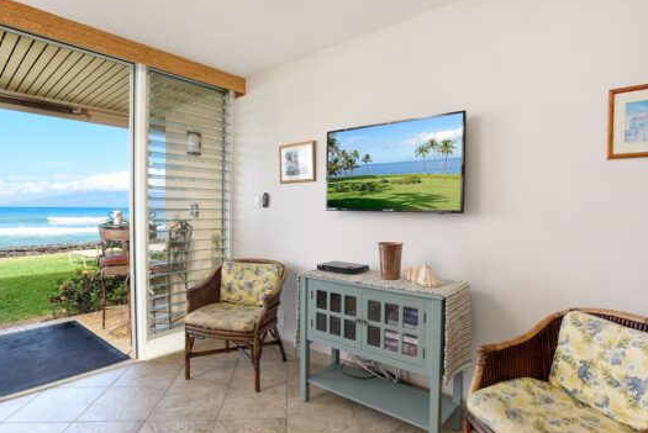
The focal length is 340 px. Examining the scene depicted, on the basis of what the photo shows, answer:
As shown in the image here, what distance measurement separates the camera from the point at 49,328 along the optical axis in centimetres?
366

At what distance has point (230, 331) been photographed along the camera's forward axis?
7.88ft

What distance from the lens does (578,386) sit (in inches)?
56.9

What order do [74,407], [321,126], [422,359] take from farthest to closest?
[321,126], [74,407], [422,359]

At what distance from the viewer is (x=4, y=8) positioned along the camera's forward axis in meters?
2.11

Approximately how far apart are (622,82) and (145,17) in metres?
2.80

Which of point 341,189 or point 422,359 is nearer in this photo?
point 422,359

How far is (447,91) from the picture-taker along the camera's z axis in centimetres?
220

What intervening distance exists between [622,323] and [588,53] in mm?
1287

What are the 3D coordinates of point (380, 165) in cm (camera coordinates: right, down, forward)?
(39, -35, 238)

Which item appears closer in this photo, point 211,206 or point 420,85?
point 420,85

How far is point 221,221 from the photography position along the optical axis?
3.55 meters

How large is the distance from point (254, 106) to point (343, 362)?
2.47m

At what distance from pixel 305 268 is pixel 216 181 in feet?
4.43

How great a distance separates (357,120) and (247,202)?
1440 millimetres

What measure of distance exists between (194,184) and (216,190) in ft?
0.74

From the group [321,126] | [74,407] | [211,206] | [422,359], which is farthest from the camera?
[211,206]

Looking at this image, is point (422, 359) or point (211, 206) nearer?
point (422, 359)

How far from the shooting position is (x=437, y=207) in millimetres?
2142

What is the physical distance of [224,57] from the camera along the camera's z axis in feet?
9.82

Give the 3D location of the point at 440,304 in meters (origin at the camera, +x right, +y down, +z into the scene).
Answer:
(0.58, 0.44, 1.73)

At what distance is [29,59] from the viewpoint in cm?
297

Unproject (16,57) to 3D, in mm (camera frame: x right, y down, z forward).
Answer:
(-2638, -1365, 2925)
